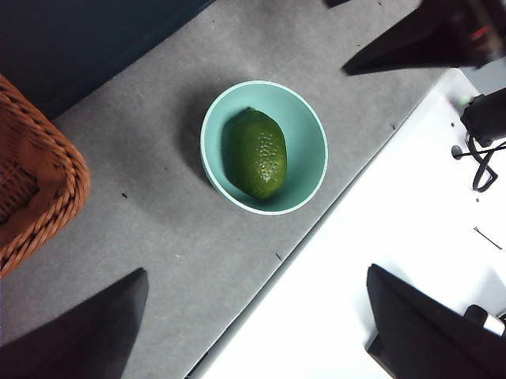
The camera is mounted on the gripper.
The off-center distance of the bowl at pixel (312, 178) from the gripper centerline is 5cm to the right.
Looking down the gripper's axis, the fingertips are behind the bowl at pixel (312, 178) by 21cm.
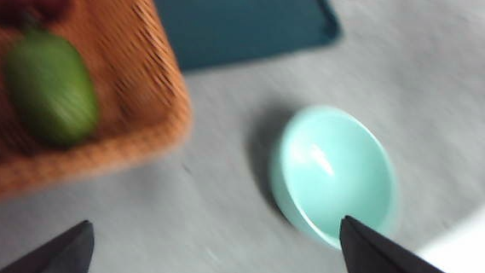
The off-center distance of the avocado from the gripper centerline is 11cm to the left.
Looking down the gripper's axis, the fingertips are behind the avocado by 14cm.
